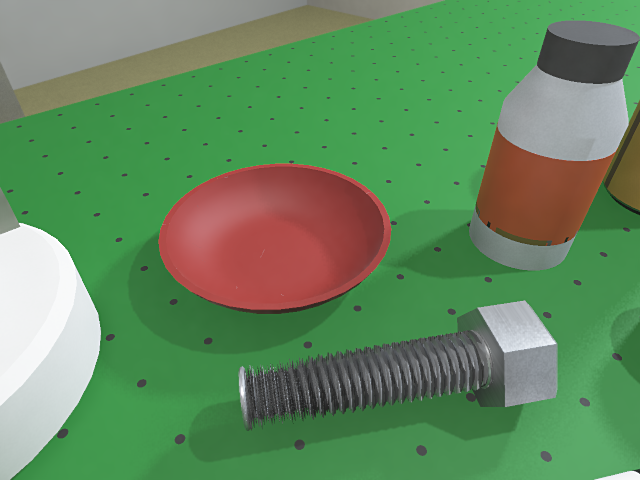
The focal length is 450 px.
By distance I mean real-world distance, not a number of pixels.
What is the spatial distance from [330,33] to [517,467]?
45.1 cm

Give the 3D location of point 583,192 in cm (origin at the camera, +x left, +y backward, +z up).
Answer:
(-10.5, -18.1, 1.9)

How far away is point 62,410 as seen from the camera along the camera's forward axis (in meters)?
0.146

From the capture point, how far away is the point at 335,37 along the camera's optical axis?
472mm

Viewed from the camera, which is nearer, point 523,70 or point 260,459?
point 260,459

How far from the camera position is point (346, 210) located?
22.4cm

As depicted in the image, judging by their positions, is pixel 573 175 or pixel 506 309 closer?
pixel 506 309

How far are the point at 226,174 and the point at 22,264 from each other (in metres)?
0.099

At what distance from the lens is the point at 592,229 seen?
0.755ft

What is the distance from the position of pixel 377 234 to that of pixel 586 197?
0.281ft

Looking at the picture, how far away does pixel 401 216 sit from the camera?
0.239m

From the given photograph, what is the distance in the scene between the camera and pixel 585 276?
0.205m

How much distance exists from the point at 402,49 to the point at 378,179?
23.7 centimetres

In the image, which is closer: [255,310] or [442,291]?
[255,310]

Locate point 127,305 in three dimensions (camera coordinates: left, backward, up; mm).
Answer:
(82, -192, -28)

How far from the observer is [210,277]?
0.195 metres

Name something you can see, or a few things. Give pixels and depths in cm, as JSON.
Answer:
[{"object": "bottle", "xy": [553, 145], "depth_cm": 16.9}]

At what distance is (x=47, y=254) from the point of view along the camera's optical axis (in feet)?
0.539
